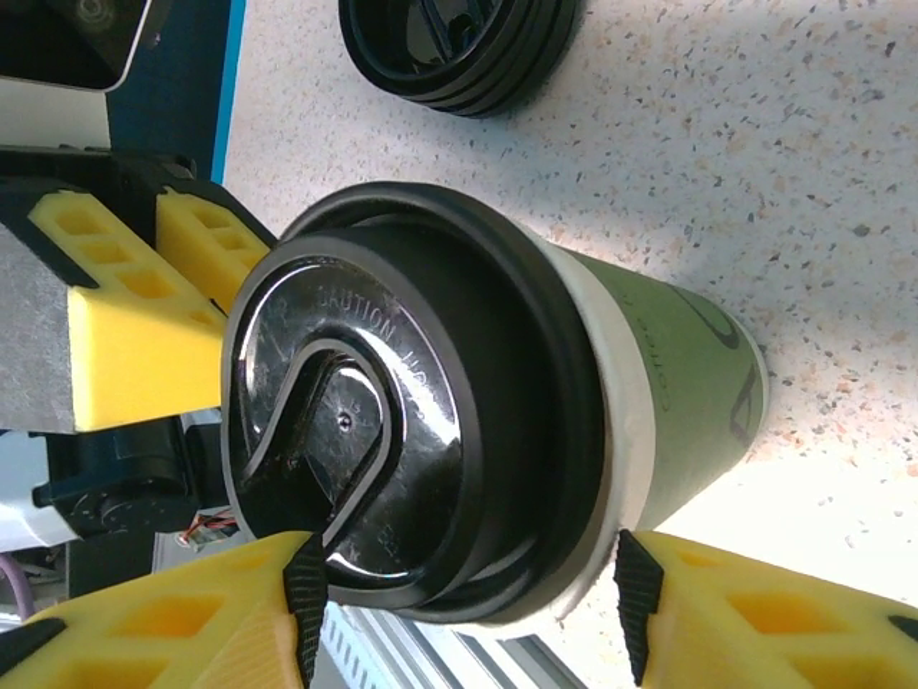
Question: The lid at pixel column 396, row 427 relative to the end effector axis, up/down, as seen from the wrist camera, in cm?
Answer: up: 2.0 centimetres

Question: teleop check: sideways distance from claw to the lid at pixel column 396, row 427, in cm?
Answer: left: 1.2 centimetres

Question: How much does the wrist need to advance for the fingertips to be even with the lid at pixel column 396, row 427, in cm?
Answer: 0.9 centimetres

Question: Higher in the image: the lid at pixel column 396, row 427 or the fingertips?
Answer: the lid at pixel column 396, row 427

